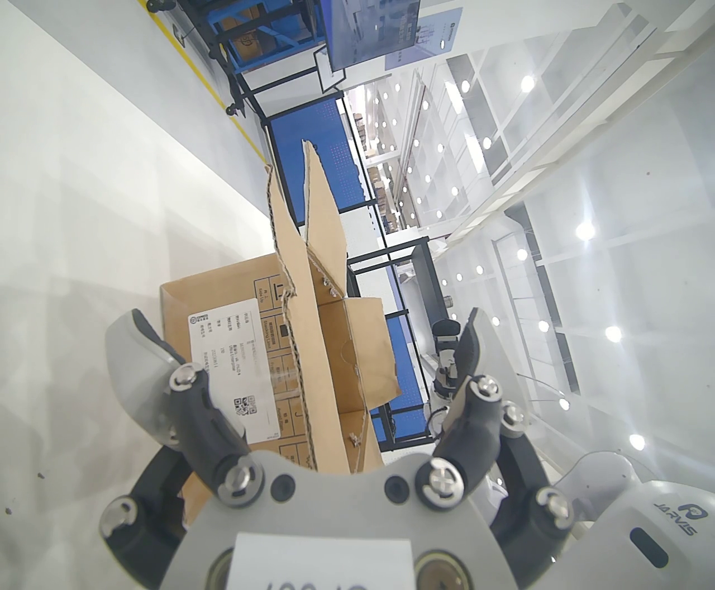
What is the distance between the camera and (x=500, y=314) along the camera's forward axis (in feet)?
18.843

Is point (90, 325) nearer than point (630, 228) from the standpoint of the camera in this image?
Yes

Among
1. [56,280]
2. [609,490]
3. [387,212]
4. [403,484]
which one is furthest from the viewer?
[387,212]

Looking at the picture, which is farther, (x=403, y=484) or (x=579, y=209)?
(x=579, y=209)

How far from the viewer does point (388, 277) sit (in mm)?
3152

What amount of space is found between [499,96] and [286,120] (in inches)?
134.13

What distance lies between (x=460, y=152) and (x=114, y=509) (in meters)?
6.416

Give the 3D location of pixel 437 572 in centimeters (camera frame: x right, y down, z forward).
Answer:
(1.8, 5.3, 4.8)

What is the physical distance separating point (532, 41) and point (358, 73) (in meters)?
2.575

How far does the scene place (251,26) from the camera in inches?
77.18

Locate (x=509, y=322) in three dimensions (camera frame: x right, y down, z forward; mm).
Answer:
(3531, 471, 5553)

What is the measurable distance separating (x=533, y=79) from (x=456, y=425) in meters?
5.461

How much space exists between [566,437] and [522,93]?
589.7 centimetres

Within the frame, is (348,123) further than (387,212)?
No

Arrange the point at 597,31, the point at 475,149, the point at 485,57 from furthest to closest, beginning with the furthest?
the point at 475,149
the point at 485,57
the point at 597,31

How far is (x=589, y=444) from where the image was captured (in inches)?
168.52

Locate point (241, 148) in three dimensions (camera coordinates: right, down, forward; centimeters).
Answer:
(-94.8, -143.2, 248.2)

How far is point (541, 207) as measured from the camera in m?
4.354

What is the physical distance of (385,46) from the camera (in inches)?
91.77

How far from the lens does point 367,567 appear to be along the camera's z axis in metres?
0.047

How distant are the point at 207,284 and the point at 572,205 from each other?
5.320 meters

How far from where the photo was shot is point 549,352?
15.774 feet

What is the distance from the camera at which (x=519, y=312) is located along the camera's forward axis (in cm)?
530.5
